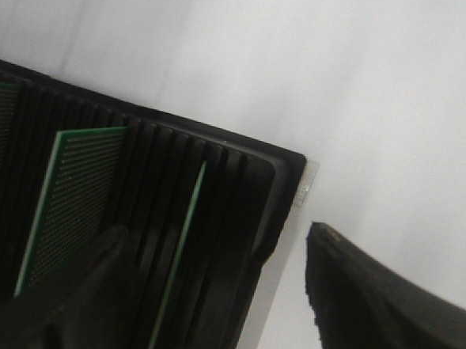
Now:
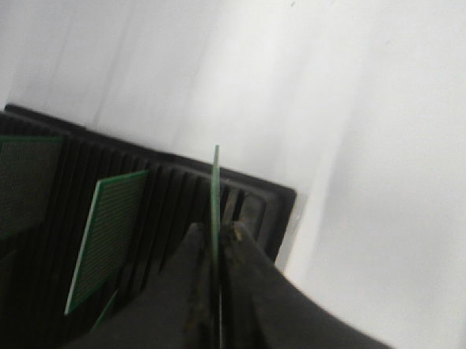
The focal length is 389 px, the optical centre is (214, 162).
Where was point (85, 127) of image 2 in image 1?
[48, 75]
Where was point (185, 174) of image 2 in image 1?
[173, 133]
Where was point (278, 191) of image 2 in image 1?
[285, 157]
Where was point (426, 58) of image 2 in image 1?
out of view
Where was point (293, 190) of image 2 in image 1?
[303, 156]
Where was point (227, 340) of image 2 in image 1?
on the gripper
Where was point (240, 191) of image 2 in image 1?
[242, 155]
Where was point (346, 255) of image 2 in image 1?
[363, 233]
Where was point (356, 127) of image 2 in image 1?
[381, 82]
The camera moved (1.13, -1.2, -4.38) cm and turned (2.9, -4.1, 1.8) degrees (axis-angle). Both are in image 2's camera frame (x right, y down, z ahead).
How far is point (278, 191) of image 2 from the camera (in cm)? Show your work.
Same point in image 1: (285, 157)
Lens distortion: small
With the camera's turn undone = (285, 157) rotated by (-2.9, 4.1, -1.8) degrees = (314, 174)
Shift in x = 314 − 278 = 36 px
Pixels from centre = 314 − 214 = 100 px
Depth = (focal length × move right − pixels from centre × move ahead) ÷ shift = (389 × 1.13 − 100 × (-4.38)) ÷ 36 = (439.57 − (-438)) ÷ 36 = 877.57 ÷ 36 = 24.4 cm
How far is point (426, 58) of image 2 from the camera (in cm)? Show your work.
Same point in image 1: out of view, so can't triangulate
Depth ≈ 22.9 cm
